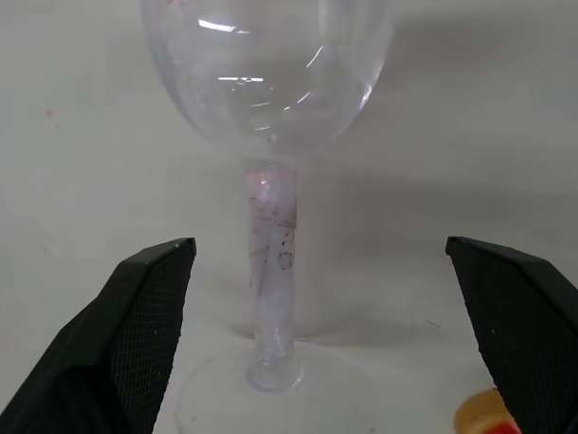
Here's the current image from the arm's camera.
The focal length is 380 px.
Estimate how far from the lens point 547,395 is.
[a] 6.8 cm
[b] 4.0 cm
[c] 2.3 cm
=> [a]
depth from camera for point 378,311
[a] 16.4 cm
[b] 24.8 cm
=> [a]
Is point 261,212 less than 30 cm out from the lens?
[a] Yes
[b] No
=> [a]
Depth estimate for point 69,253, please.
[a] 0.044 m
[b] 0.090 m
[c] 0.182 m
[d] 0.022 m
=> [c]
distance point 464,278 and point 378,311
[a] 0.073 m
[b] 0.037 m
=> [a]
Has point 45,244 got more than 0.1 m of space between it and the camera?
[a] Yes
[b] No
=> [a]
